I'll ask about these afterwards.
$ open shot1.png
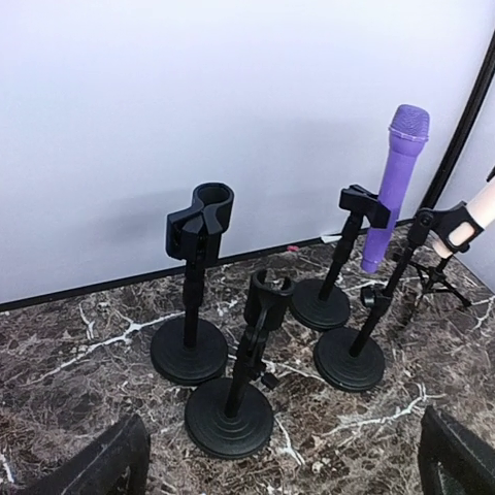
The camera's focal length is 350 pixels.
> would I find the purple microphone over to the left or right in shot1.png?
right
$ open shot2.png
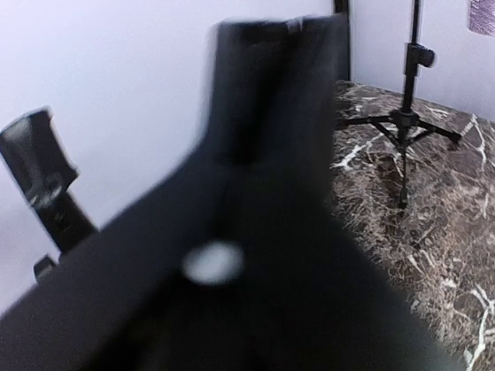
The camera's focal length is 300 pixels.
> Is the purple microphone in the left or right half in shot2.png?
right
